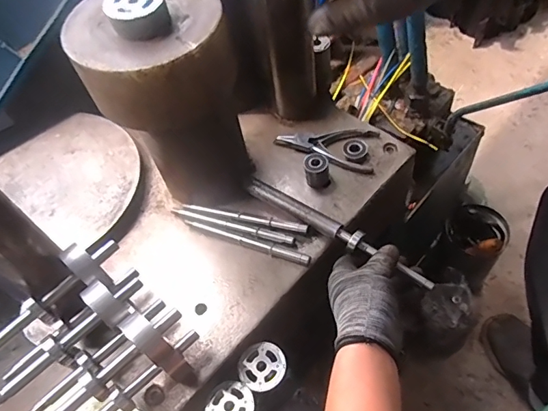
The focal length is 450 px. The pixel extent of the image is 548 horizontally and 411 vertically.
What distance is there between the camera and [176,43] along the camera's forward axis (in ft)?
1.390

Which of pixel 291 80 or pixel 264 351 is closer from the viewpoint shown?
pixel 264 351

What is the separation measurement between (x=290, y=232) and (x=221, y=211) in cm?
9.2

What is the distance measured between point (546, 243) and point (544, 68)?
108.0cm

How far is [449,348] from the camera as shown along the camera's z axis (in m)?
0.834

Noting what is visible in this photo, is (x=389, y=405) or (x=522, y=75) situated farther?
(x=522, y=75)

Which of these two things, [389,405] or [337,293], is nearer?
[389,405]

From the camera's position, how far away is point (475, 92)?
4.280ft

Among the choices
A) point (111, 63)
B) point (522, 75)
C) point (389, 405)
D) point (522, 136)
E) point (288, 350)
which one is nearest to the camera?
point (389, 405)

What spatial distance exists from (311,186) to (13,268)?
338 millimetres

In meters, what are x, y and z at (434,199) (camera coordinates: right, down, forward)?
(0.357, -0.010, 0.975)

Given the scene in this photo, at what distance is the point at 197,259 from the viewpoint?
21.32 inches

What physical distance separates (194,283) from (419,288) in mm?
258

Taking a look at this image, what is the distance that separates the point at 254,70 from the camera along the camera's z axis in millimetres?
677

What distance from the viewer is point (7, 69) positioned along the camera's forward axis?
0.644 meters

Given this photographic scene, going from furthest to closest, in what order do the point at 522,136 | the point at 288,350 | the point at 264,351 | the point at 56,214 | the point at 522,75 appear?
the point at 522,75 → the point at 522,136 → the point at 288,350 → the point at 56,214 → the point at 264,351

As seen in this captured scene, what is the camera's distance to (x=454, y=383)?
81.3 cm

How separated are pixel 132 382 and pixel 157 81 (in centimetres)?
30.2

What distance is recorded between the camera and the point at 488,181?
1.094 m

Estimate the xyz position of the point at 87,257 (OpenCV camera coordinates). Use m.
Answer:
(-0.176, 0.053, 0.444)

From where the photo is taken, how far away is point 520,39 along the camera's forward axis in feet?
4.636

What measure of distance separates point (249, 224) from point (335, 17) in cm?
26.4

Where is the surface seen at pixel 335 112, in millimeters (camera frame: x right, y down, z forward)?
(92, -129, 663)
